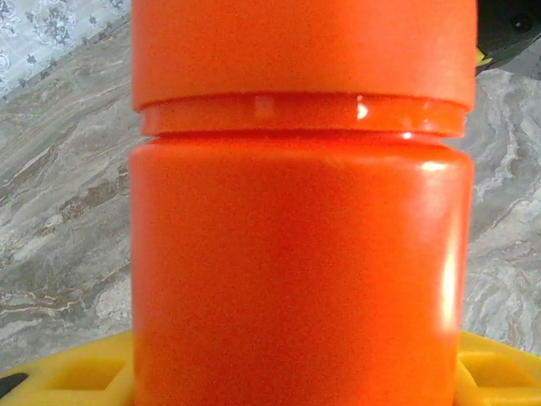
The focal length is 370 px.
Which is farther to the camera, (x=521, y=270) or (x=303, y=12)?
(x=521, y=270)

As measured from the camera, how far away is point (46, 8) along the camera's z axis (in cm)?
50.0

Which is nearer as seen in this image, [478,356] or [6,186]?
[478,356]

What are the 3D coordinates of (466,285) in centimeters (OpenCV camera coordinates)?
(18.0, 7.5, 32.8)

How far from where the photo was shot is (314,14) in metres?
0.045

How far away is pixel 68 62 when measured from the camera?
531 millimetres

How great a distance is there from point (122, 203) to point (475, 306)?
1.163ft

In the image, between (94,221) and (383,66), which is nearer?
(383,66)

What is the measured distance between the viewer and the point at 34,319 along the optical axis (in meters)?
0.317

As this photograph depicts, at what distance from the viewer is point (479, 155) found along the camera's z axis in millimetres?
419

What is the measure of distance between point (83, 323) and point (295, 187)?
0.331m

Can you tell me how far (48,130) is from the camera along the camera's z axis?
0.451m

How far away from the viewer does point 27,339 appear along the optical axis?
30.8 centimetres

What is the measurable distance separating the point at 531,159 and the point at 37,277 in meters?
0.538

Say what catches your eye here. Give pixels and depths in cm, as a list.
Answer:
- orange bottle [298, 275]: 4.8 cm

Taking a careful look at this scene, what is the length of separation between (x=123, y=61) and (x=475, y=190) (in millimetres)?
497

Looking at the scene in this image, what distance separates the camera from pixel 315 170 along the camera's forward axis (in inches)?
1.81

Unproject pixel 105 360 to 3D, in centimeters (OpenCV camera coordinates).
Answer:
(-3.1, 3.0, 7.1)
